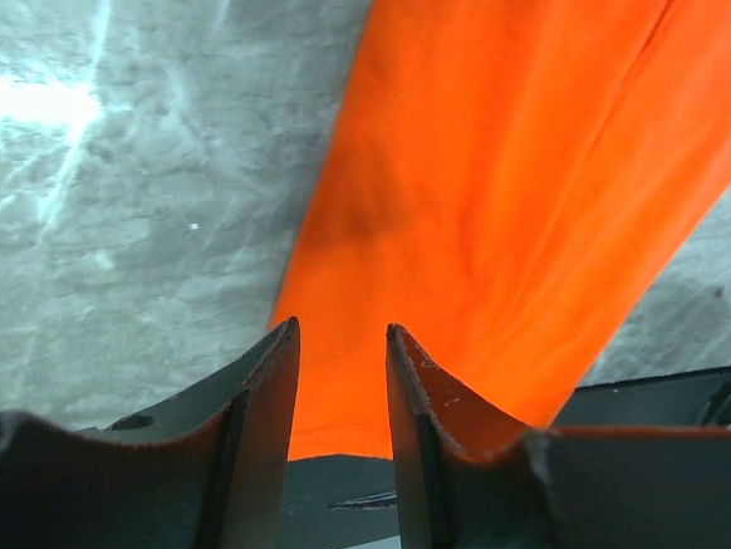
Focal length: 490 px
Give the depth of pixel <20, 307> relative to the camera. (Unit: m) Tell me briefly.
The camera is separated from pixel <20, 307> by 0.177 m.
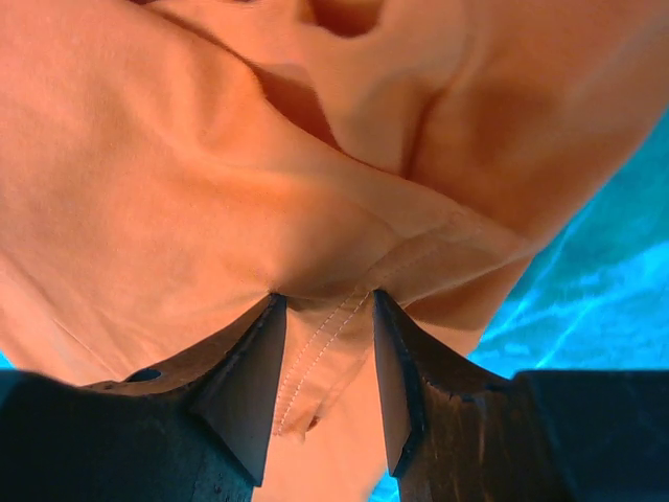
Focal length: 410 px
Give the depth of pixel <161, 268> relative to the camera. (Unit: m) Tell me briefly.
The camera is separated from pixel <161, 268> by 0.149 m.
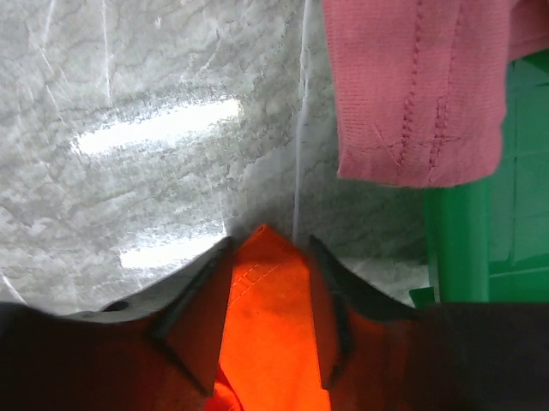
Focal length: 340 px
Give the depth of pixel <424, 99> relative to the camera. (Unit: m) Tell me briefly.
The camera is separated from pixel <424, 99> by 0.061 m.
